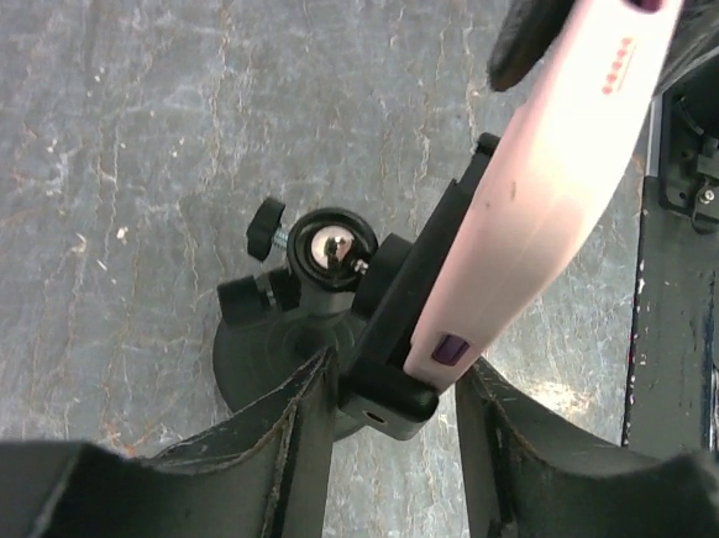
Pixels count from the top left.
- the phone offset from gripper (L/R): 0.019 meters right
